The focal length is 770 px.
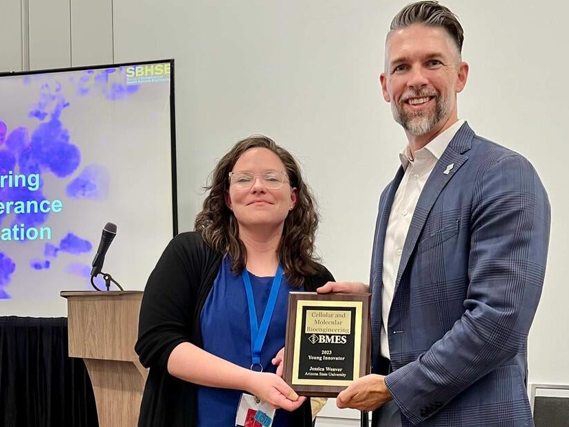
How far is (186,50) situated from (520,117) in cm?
215

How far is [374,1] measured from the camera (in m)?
4.52

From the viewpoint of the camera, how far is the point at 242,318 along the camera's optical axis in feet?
6.99

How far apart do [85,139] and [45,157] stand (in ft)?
0.96

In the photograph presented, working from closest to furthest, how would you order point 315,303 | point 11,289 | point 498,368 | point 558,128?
point 498,368, point 315,303, point 558,128, point 11,289

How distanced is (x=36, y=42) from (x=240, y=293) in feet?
12.7

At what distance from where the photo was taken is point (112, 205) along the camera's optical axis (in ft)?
15.2

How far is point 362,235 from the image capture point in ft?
14.7

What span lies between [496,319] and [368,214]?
296 centimetres

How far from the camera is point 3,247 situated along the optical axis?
486 centimetres

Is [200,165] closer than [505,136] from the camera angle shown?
No

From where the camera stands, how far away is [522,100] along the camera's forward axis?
13.6 feet

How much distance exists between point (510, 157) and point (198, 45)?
357 cm

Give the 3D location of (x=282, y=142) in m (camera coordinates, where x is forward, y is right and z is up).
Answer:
(4.70, -0.01, 0.43)

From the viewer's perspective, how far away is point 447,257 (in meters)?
1.65

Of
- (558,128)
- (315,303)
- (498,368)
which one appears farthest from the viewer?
(558,128)

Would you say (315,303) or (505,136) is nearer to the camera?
(315,303)

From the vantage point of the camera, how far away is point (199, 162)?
4.91 m

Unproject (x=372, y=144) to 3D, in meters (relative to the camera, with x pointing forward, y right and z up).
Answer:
(4.49, 0.52, 0.41)

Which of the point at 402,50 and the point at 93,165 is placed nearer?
the point at 402,50

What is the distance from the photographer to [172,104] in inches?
178

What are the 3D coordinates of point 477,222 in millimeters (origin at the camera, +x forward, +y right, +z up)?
(1613, 412, -19)

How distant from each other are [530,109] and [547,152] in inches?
10.1
